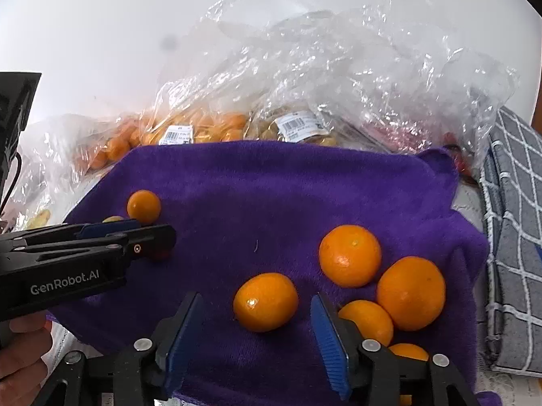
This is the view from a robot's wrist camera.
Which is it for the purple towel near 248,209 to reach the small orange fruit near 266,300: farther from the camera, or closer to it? closer
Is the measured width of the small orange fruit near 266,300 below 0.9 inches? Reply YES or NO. NO
